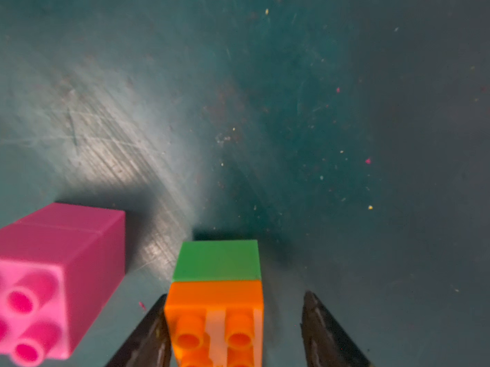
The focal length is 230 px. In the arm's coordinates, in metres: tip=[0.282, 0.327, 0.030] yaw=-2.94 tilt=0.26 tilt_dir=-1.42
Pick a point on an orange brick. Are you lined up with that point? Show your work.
Orange brick: pixel (215, 331)
Spot straight below the gripper: (229, 310)
Error right in the picture: about -0.004 m
Error up in the picture: about 0.008 m (measured in the arm's xy plane; from this camera angle, the point appears below the landing spot)
Picture right, in the arm's axes = (cos(yaw), sin(yaw)) = (cos(-2.94), sin(-2.94)) = (-0.980, -0.200)
Picture up, in the arm's axes = (-sin(yaw), cos(yaw)) = (0.200, -0.980)
Move = error right * picture right + error up * picture up = -0.004 * (-0.980, -0.200) + 0.008 * (0.200, -0.980) = (0.006, -0.007) m
Goal = tip + move = (0.282, 0.327) + (0.006, -0.007) = (0.288, 0.320) m
Distance to move = sqrt(0.006^2 + (-0.007)^2) = 0.009 m
Lined up (within 0.02 m)? 0.009 < 0.02, so yes
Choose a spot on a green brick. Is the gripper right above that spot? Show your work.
Green brick: pixel (218, 260)
Spot straight below the gripper: (229, 310)
Error right in the picture: about -0.005 m
Error up in the picture: about 0.022 m
Picture right, in the arm's axes = (cos(yaw), sin(yaw)) = (cos(-2.94), sin(-2.94)) = (-0.980, -0.200)
Picture up, in the arm's axes = (-sin(yaw), cos(yaw)) = (0.200, -0.980)
Move = error right * picture right + error up * picture up = -0.005 * (-0.980, -0.200) + 0.022 * (0.200, -0.980) = (0.009, -0.021) m
Goal = tip + move = (0.282, 0.327) + (0.009, -0.021) = (0.291, 0.306) m
Distance to move = sqrt(0.009^2 + (-0.021)^2) = 0.023 m
Lined up (within 0.02 m)? 0.023 >= 0.02, so no
